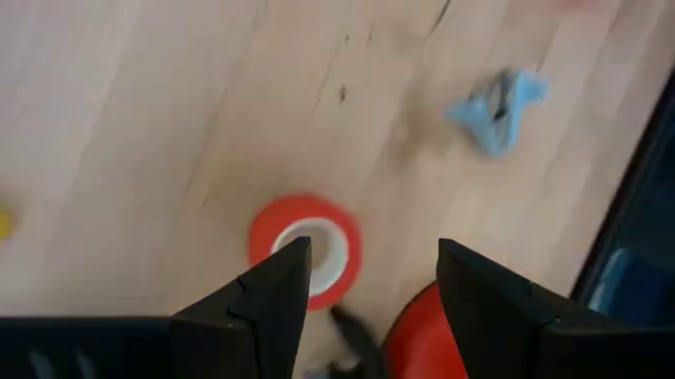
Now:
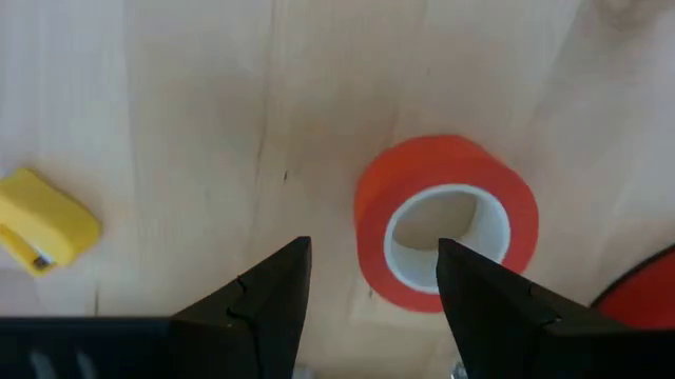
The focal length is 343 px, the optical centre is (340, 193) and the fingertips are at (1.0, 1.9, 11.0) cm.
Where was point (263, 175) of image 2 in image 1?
[187, 197]
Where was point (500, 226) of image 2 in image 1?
[340, 257]
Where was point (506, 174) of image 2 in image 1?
[349, 220]
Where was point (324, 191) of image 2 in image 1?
[229, 217]
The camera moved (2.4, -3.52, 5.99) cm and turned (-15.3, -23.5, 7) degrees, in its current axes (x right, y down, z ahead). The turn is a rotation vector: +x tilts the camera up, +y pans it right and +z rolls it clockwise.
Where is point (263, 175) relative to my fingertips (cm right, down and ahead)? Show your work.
Match in image 1: (187, 197)
Lens distortion: small
Without the rotation = (187, 197) rotated by (15.3, 23.5, -7) degrees = (331, 116)
Shift in x = 331 − 263 = 68 px
Pixels from centre = 331 − 340 = -9 px
Depth = (focal length × move right − pixels from centre × move ahead) / shift = (343 × 2.4 − (-9) × 5.99) / 68 = (823.2 − (-53.91)) / 68 = 877.11 / 68 = 12.9 cm
Right of the camera = (x − centre x) × depth / focal length = (263 − 340) × 12.9 / 343 = -2.9 cm
Down from the camera = (y − centre y) × depth / focal length = (175 − 193) × 12.9 / 343 = -0.7 cm
Offset = (right, down, depth) − fingertips = (-2.9, -0.7, 12.9) − (1.0, 1.9, 11.0) = (-3.9, -2.6, 1.9) cm
Between the fingers? no
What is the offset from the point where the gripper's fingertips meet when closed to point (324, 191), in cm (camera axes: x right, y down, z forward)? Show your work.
Match in image 1: (229, 217)
Lens distortion: small
Without the rotation = (229, 217) rotated by (15.3, 23.5, -7) degrees = (371, 129)
Shift in y = 129 − 191 = -62 px
Pixels from centre = 129 − 193 = -64 px
Depth = (focal length × move down − pixels from centre × move ahead) / shift = (343 × (-3.52) − (-64) × 5.99) / (-62) = (-1207.36 − (-383.36)) / (-62) = -824 / (-62) = 13.3 cm
Right of the camera = (x − centre x) × depth / focal length = (324 − 340) × 13.3 / 343 = -0.6 cm
Down from the camera = (y − centre y) × depth / focal length = (191 − 193) × 13.3 / 343 = -0.1 cm
Offset = (right, down, depth) − fingertips = (-0.6, -0.1, 13.3) − (1.0, 1.9, 11.0) = (-1.6, -2.0, 2.3) cm
Between the fingers? no
